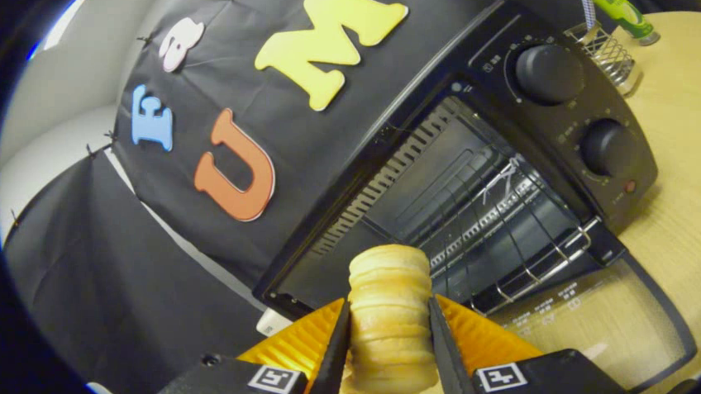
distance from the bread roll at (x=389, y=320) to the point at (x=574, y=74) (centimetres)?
about 15.7 centimetres
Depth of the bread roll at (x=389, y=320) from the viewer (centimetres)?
about 11.1 centimetres
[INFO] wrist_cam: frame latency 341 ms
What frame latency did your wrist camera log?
The logged frame latency was 341 ms.
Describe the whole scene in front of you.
A black toaster oven with two knobs stands open on a light wooden surface, with a wire rack inside. In front of it, gripper fingers with black-and-white markers and orange parts hold a ridged, bread-like item. Behind the oven hangs dark fabric with colorful letters on it, and a green item and a wire basket sit off to the side.
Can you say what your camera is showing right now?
A gripper is holding a ridged, pale yellow bread-like item in front of an open black toaster oven.
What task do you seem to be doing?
Putting bread in a toaster oven
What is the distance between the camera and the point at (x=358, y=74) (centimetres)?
about 53.4 centimetres
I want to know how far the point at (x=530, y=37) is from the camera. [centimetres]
about 8.4 centimetres
